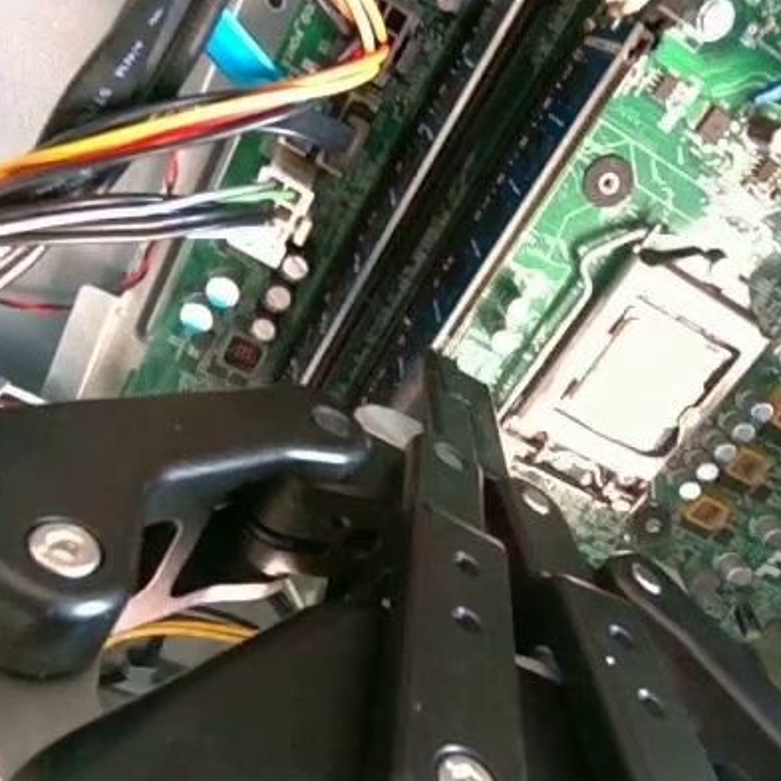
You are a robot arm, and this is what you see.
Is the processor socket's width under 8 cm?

yes

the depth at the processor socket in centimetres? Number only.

20.8

